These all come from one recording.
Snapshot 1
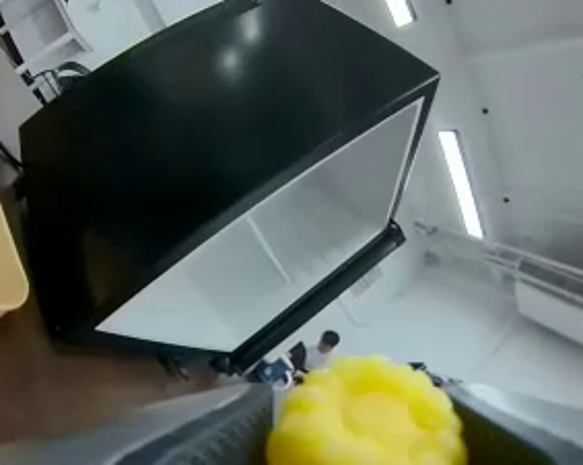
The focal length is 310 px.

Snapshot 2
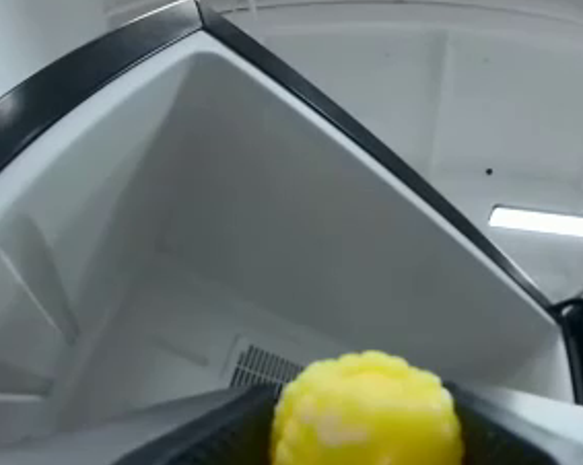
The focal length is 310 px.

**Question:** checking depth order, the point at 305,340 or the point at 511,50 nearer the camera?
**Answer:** point at 305,340

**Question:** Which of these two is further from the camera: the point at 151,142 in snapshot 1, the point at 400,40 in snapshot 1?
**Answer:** point at 400,40 in snapshot 1

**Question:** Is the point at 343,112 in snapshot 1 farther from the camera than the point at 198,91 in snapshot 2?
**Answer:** Yep

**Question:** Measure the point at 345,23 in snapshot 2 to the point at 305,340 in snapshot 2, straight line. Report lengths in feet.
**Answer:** 7.1

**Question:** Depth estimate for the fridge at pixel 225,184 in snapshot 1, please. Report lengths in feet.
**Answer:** 0.9

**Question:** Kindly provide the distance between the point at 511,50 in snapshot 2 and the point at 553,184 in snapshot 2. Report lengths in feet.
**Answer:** 4.3

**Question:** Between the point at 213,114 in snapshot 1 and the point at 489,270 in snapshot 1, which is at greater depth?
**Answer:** point at 489,270 in snapshot 1

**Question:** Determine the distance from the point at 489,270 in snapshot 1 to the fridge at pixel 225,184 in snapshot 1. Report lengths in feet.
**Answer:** 13.7

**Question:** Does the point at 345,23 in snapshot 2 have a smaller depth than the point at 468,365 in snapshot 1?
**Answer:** Yep

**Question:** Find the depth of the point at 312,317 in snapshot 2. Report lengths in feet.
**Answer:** 1.0

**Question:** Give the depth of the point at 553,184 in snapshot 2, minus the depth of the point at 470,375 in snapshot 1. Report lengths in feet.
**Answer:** -2.8

